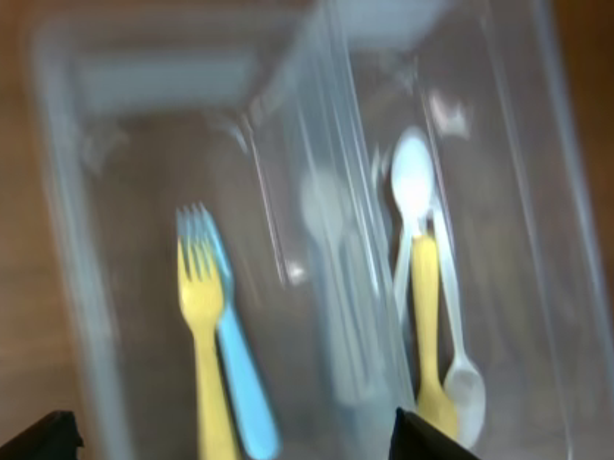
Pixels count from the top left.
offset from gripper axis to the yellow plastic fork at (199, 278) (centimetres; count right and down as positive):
-2.2, 5.7
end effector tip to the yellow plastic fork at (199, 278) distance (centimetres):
18.6
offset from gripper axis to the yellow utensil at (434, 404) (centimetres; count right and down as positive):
13.3, 15.4
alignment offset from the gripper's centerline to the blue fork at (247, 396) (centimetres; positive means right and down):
0.7, 12.7
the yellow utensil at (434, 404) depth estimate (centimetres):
32.1
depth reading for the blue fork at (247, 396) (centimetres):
29.0
